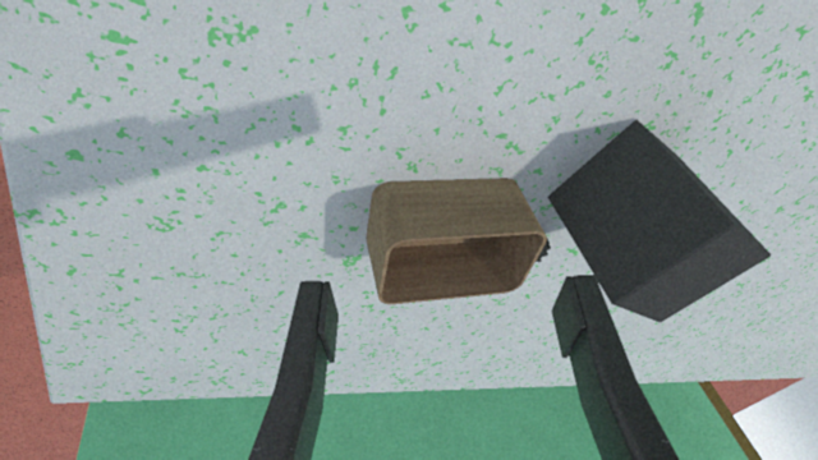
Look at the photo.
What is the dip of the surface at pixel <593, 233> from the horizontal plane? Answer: 90 deg
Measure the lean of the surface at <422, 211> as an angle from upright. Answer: 0 deg
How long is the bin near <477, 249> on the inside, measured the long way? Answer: 7.3 centimetres
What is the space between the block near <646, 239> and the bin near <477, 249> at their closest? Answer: 1.9 centimetres
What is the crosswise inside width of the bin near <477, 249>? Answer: 4.4 centimetres
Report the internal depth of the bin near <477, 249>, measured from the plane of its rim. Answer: 3.5 centimetres
